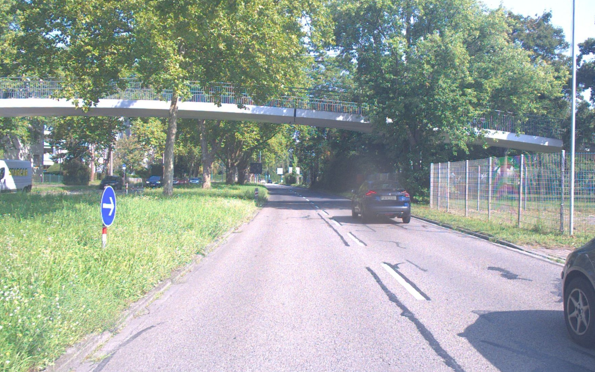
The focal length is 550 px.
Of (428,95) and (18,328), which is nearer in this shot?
(18,328)

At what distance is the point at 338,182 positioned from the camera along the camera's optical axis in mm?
59216

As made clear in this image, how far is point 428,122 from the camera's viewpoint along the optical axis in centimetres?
2831

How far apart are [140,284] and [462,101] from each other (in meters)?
21.5

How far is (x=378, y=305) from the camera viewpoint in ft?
22.1

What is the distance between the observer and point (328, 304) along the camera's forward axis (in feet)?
22.7

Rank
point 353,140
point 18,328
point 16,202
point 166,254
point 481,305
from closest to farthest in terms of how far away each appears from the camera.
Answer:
point 18,328 → point 481,305 → point 166,254 → point 16,202 → point 353,140

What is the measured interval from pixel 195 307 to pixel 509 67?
76.9ft

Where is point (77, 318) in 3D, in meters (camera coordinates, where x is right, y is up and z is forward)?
(-1.95, -1.12, 4.94)

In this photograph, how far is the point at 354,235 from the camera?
51.2 ft

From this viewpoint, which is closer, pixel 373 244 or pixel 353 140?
pixel 373 244

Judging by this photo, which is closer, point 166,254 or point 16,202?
point 166,254

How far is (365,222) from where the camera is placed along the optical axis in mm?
20479

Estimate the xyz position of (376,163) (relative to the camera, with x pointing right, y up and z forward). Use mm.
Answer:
(8116, 2156, 56059)

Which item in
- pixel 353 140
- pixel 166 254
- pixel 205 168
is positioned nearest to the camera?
pixel 166 254

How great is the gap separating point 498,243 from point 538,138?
23.6 metres

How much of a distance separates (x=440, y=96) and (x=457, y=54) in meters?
3.04

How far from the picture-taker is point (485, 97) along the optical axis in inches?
1040

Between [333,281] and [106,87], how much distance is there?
68.7 feet

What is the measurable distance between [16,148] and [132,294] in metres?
56.4

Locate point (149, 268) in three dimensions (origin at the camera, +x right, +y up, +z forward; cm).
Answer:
(-210, -111, 789)

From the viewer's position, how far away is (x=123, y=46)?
2067cm

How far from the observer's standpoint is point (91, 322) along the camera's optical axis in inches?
206
